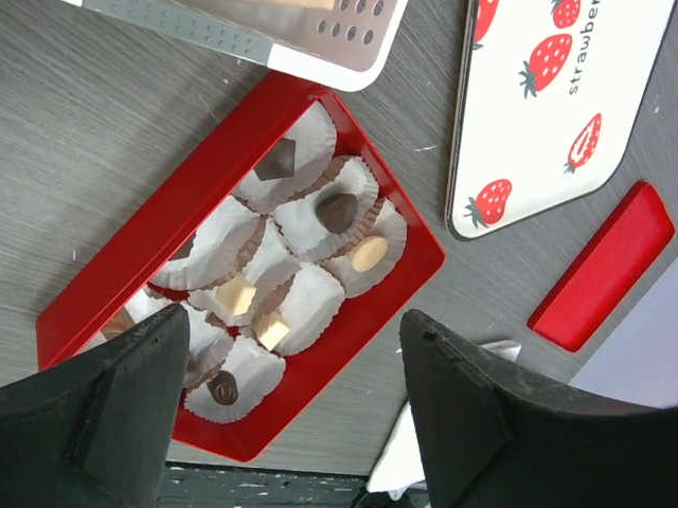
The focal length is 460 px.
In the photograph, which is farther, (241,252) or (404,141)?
(404,141)

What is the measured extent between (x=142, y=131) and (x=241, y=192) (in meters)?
0.07

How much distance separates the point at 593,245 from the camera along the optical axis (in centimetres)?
65.2

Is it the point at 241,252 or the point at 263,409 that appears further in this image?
the point at 263,409

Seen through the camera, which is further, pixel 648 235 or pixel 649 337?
pixel 649 337

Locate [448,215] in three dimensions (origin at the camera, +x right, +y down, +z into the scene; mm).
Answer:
(103, -37, 447)

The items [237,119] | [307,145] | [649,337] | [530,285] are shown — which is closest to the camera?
[237,119]

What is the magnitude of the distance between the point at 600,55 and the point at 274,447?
520 mm

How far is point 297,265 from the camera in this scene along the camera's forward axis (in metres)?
0.36

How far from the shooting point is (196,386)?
36.3 centimetres

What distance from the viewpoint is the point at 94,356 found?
0.09 m

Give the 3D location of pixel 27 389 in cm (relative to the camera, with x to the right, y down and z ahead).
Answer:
(-5.4, 2.4, 7.4)

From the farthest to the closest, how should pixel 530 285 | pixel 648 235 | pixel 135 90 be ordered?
pixel 648 235 → pixel 530 285 → pixel 135 90

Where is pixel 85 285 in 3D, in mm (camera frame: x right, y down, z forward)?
(-161, 20, 276)

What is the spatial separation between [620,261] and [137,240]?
2.326ft

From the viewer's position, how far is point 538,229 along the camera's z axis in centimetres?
56.4

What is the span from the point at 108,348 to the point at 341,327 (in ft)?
1.04

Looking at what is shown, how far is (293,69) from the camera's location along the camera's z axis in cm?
21.7

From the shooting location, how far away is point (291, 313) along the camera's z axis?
0.39 m

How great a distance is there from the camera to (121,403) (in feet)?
0.29

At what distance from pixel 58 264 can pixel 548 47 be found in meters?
0.44

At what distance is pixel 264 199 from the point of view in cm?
32.4

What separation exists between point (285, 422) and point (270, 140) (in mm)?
246
